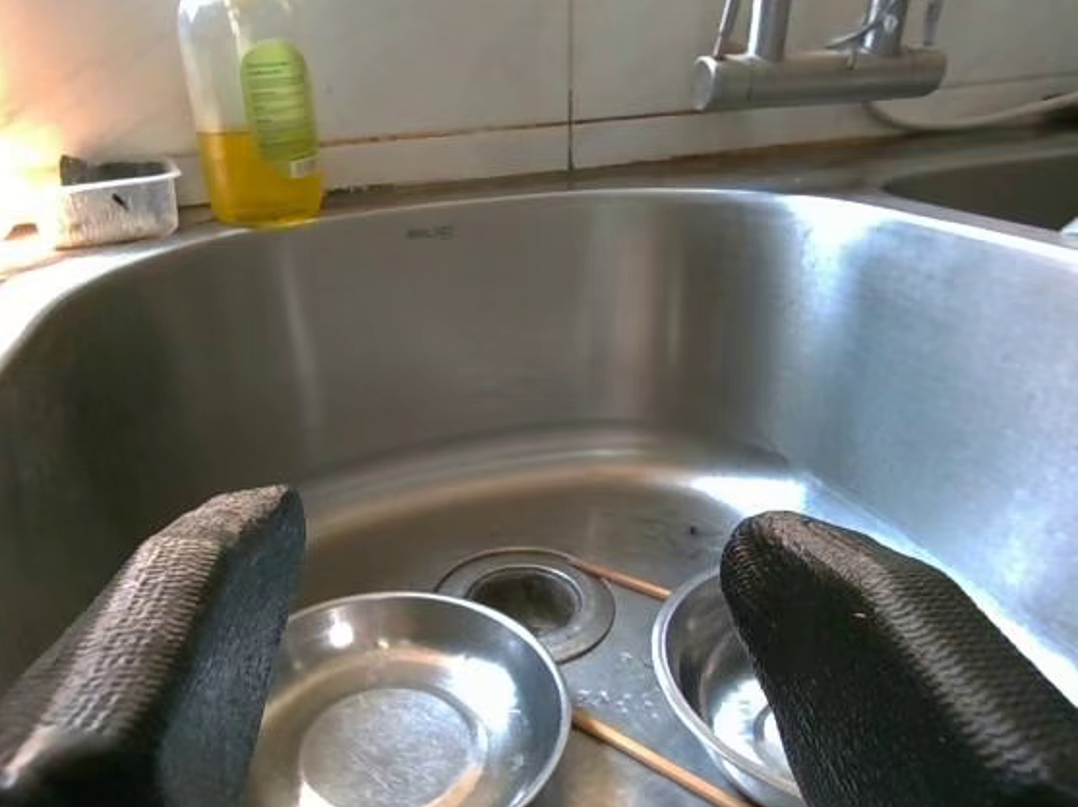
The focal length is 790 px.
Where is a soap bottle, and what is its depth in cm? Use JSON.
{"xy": [246, 70], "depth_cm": 41.9}
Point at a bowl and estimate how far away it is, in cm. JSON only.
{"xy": [417, 718], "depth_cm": 37.8}
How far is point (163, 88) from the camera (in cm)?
46.8
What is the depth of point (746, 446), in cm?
51.6
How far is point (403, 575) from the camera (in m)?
0.483
